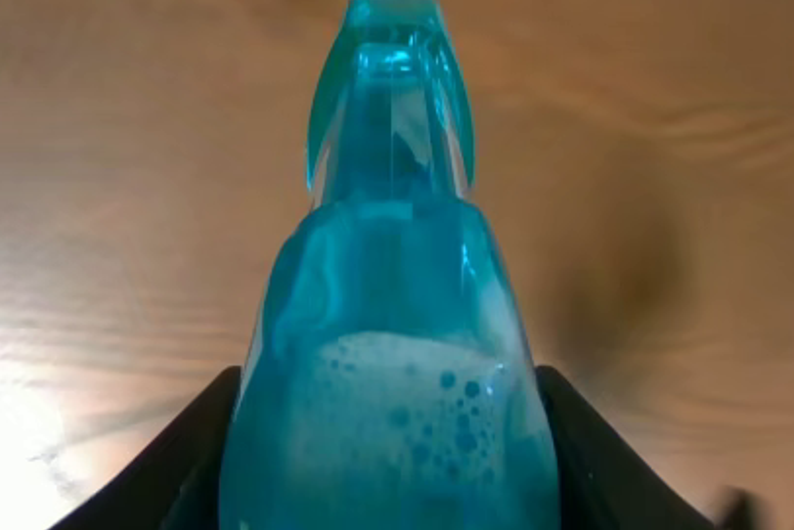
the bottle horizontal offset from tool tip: right 0.3 cm
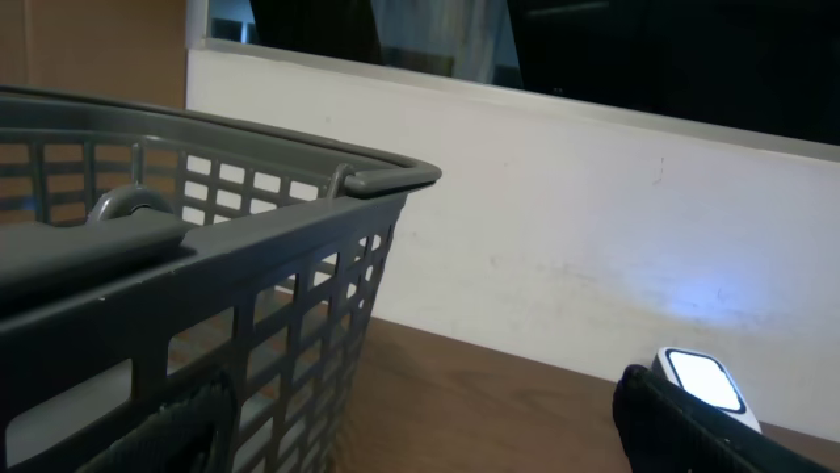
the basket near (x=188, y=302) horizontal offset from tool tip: left 4.8 cm
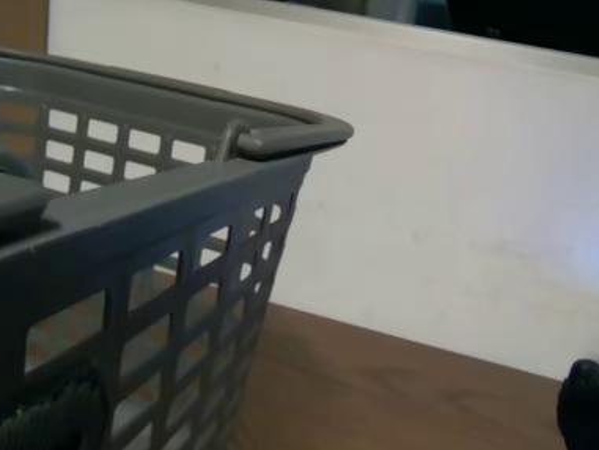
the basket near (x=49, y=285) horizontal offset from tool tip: left 4.7 cm
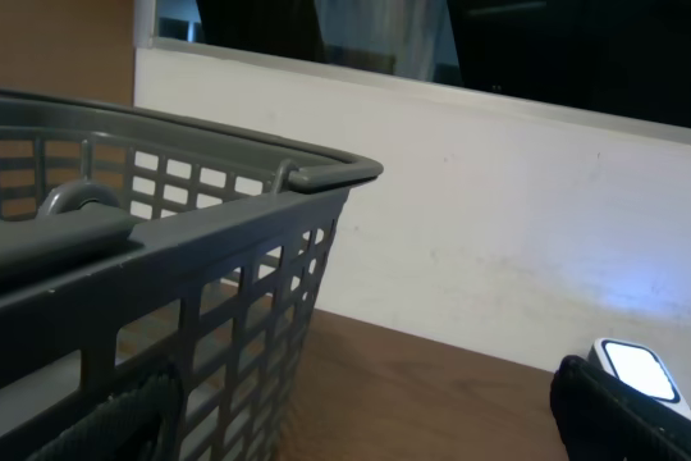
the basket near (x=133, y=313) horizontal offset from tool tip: left 4.8 cm
